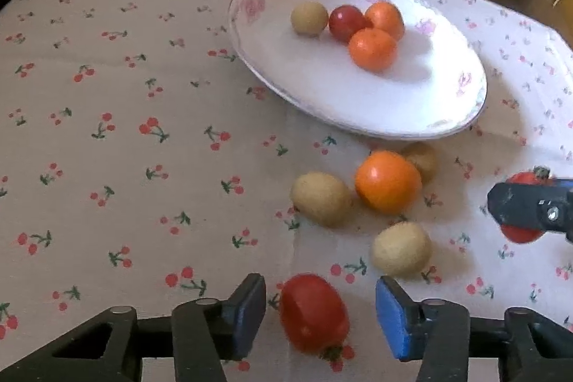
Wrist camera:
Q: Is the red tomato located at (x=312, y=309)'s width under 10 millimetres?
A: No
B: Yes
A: A: No
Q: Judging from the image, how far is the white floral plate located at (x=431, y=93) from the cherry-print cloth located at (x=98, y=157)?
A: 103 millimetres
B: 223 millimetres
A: B: 223 millimetres
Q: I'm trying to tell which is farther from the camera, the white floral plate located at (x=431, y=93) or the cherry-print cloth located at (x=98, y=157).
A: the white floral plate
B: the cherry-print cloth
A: A: the white floral plate
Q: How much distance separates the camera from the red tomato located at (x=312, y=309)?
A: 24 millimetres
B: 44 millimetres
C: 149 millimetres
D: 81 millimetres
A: C: 149 millimetres
